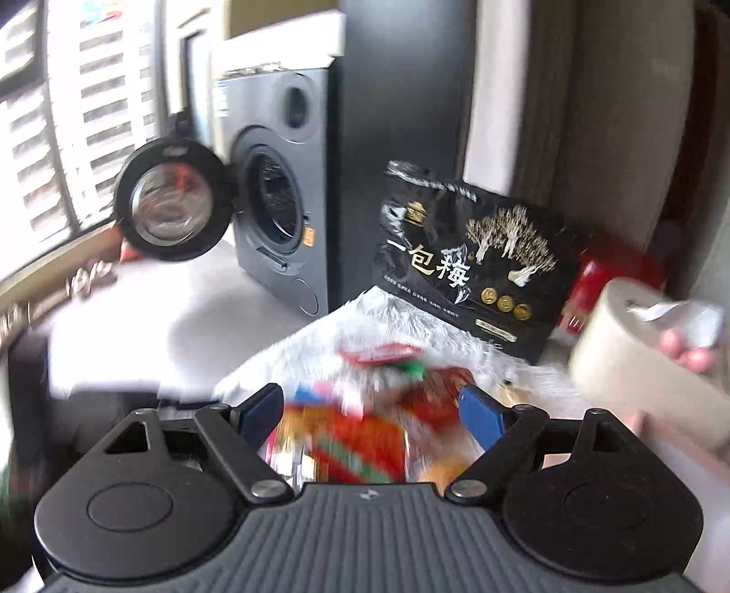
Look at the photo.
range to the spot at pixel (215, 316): 120.3 cm.
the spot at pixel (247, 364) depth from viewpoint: 32.2 cm.
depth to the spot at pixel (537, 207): 27.4 cm.
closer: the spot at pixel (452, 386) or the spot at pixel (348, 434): The spot at pixel (348, 434).
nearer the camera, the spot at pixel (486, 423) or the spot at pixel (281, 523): The spot at pixel (281, 523).
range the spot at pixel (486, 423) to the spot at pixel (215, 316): 126.7 cm.
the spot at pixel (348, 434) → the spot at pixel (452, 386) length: 11.1 cm.
